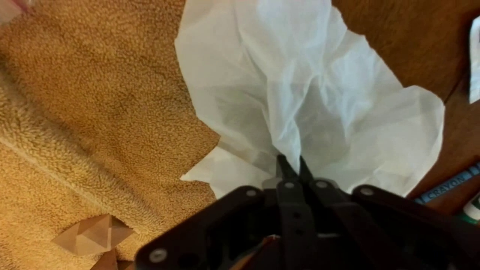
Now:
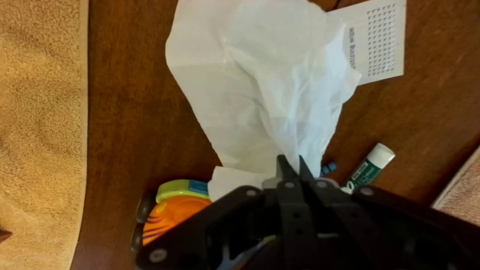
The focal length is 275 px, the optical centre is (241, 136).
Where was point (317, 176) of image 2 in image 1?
on the gripper
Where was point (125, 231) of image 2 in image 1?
hidden
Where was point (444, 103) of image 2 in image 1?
out of view
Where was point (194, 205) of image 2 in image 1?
hidden
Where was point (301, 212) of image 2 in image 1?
on the gripper
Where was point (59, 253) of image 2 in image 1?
out of view
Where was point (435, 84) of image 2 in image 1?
out of view
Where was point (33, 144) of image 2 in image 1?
[172, 199]
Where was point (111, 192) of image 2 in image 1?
hidden
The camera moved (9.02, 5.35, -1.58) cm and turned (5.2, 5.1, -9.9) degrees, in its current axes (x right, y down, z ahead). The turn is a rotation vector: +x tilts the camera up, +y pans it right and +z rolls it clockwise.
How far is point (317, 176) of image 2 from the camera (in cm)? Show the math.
Same point in image 1: it moves with the camera, so can't triangulate
Depth by eye ≈ 16.7 cm
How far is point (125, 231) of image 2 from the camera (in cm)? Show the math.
Same point in image 1: hidden, so can't triangulate
Depth by eye ≈ 30.5 cm
